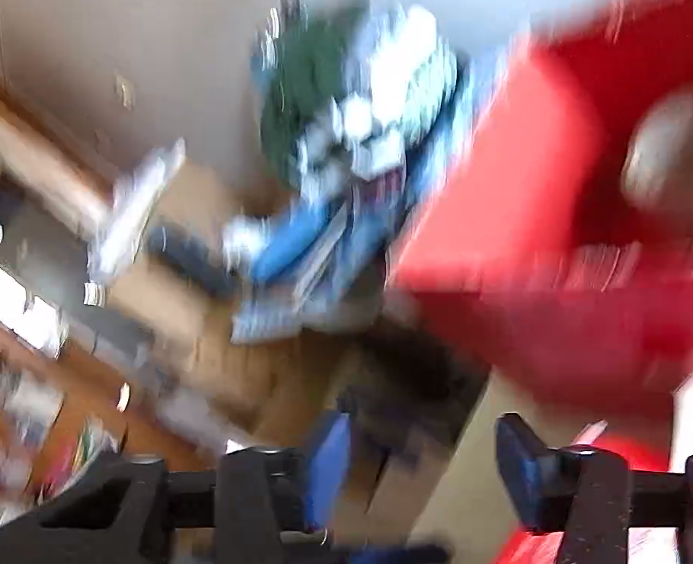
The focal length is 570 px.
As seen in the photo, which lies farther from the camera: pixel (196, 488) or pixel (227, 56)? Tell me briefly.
From the camera's viewpoint, the farther of pixel (196, 488) and pixel (227, 56) is pixel (227, 56).

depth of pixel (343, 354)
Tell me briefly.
From where the picture was taken, pixel (343, 354) is about 4.4 feet away.

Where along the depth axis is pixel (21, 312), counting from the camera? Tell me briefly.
From the viewpoint of this photo, pixel (21, 312) is 10.4 feet away.

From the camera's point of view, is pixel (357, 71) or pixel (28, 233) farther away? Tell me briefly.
Of pixel (28, 233) and pixel (357, 71), the more remote from the camera is pixel (28, 233).

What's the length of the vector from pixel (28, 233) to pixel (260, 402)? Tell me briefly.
The segment joining pixel (28, 233) and pixel (260, 402) has a length of 8.9 feet.

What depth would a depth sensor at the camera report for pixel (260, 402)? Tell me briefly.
The distance from the camera to pixel (260, 402) is 4.2 feet.

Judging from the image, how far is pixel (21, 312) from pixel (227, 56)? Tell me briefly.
The segment joining pixel (21, 312) and pixel (227, 56) has a length of 9.1 feet.

